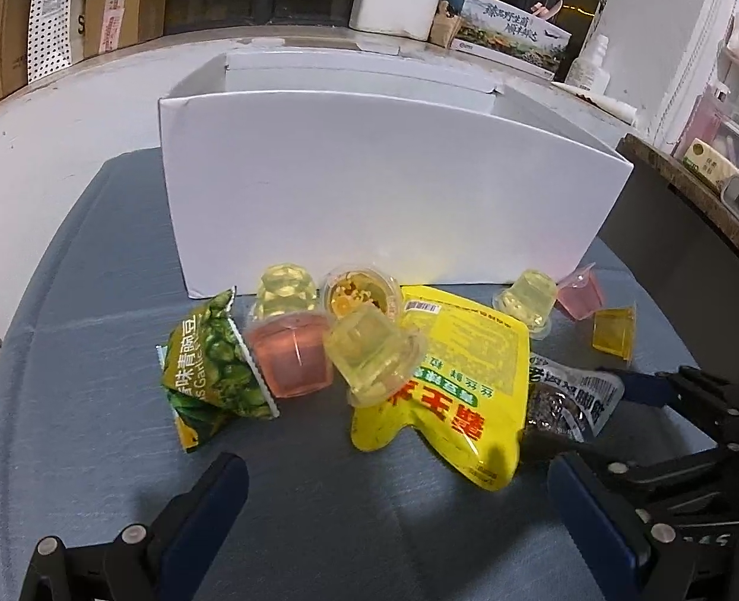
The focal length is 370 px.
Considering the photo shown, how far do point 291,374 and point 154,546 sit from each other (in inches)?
4.13

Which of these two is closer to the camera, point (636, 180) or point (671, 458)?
point (671, 458)

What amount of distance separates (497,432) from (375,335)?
7.0 cm

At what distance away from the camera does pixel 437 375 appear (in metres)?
0.16

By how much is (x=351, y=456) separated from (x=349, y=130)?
0.488ft

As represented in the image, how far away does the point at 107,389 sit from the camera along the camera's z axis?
6.04 inches

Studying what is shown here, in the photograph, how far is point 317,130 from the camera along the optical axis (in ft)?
0.50

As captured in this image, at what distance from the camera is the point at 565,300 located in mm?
240

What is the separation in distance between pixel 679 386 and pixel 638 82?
749mm

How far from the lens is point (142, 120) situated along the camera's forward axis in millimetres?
346

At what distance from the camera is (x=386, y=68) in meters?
0.31

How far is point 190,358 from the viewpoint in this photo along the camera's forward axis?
0.484 ft

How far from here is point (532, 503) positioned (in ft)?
0.47

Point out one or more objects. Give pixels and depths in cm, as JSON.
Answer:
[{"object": "pink jelly cup", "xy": [289, 354], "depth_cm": 15.9}, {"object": "dark-and-white packet", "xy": [574, 396], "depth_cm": 17.7}, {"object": "green pea bag", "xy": [212, 366], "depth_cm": 14.5}, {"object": "white box", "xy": [384, 188], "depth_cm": 18.4}, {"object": "yellow bag", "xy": [455, 372], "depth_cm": 16.7}]

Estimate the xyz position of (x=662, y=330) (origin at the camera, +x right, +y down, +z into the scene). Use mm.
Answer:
(279, 19, 267)

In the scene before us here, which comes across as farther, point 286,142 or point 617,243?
point 617,243

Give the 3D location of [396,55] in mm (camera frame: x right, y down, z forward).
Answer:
(26, -313, 386)

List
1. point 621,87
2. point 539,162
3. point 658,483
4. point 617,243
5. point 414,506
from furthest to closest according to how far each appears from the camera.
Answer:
point 617,243
point 621,87
point 539,162
point 414,506
point 658,483
